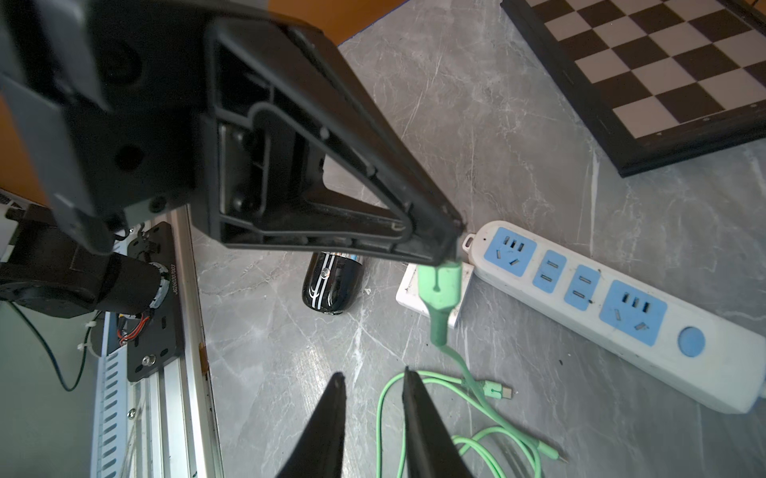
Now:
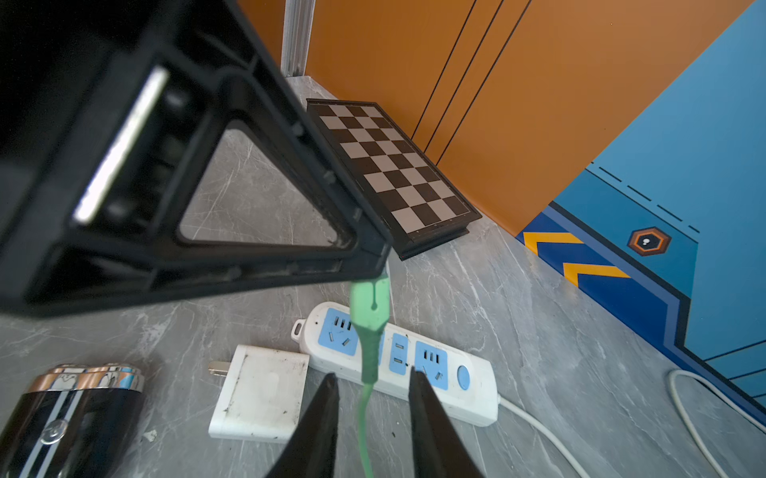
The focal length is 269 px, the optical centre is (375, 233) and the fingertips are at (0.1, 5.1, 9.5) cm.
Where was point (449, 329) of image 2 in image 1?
[693, 278]
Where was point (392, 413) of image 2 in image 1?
[564, 343]
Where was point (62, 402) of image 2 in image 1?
[327, 259]
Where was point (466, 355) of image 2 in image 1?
[712, 317]
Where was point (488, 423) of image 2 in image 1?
[729, 411]
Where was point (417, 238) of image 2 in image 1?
[656, 143]
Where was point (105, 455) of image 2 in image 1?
[346, 293]
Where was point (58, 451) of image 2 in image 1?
[327, 283]
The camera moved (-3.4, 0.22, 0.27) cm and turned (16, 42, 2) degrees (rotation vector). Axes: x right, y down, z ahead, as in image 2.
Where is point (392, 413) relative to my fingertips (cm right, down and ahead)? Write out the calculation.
In image 1: (564, 343)
Lens distortion: small
With the camera's turn undone = (564, 343) rotated by (-16, -42, -2) degrees = (355, 409)
Parallax in x = 355 − 392 = -37 px
Pixels from centre = 355 − 375 = -20 px
Depth = (focal length × move right − pixels from centre × move ahead) / parallax = (269 × (-3.4) − (-20) × 0.27) / (-37) = (-914.6 − (-5.4)) / (-37) = -909.2 / (-37) = 24.6 cm
Right of the camera ≈ 1.6 cm
Down from the camera ≈ 15.4 cm
Offset = (right, down, depth) − fingertips = (1.6, 15.4, 24.6) − (0.1, 5.1, 9.5) = (1.5, 10.3, 15.1) cm
Between the fingers? no
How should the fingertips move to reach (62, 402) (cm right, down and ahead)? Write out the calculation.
In image 1: (327, 259)
Lens distortion: small
With the camera's turn undone = (327, 259) rotated by (-16, -42, -2) degrees = (6, 397)
Parallax in x = 6 − 62 = -56 px
Pixels from centre = 6 − 375 = -369 px
Depth = (focal length × move right − pixels from centre × move ahead) / parallax = (269 × (-3.4) − (-369) × 0.27) / (-56) = (-914.6 − (-99.63)) / (-56) = -814.97 / (-56) = 14.6 cm
Right of the camera ≈ -17.0 cm
Down from the camera ≈ 8.6 cm
Offset = (right, down, depth) − fingertips = (-17.0, 8.6, 14.6) − (0.1, 5.1, 9.5) = (-17.1, 3.5, 5.1) cm
Between the fingers? no
